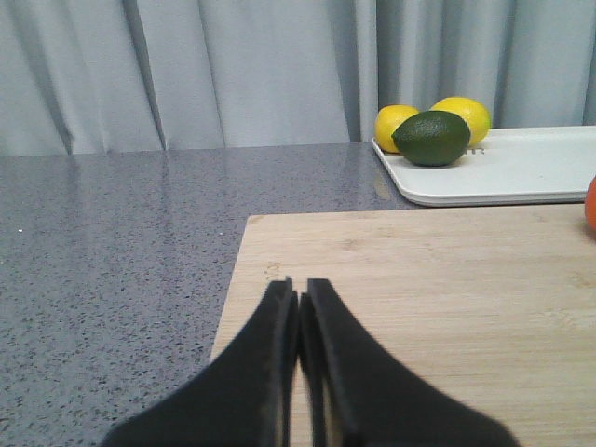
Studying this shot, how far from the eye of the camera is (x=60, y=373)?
0.235 metres

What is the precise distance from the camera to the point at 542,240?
0.322 m

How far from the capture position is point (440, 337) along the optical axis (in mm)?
225

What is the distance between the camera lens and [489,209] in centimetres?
37.3

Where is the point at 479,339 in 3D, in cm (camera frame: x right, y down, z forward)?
(8.7, 6.5, 22.4)

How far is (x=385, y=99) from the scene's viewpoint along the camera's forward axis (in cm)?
68.3

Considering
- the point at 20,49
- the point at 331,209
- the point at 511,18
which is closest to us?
the point at 331,209

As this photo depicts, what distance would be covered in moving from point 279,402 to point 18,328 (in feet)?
0.863

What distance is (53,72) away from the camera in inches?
24.00

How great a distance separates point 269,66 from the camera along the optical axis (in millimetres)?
630

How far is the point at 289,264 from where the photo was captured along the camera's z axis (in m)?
0.298

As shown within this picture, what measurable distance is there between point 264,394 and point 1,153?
0.719 metres

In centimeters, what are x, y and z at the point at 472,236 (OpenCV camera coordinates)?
(12.5, 2.3, 33.1)

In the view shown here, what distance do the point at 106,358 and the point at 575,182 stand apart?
0.455 meters

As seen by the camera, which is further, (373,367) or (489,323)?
(489,323)

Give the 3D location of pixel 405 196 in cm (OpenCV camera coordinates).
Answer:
(10.1, -0.7, 43.2)

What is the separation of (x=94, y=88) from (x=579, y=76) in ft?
2.181

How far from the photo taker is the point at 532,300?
0.834ft

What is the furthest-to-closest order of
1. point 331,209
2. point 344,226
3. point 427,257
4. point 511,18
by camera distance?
point 511,18, point 331,209, point 344,226, point 427,257

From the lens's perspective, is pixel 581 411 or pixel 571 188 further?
pixel 571 188

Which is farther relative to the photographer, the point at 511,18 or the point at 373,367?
the point at 511,18

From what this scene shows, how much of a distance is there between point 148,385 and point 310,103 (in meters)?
0.490

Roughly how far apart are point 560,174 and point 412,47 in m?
0.269
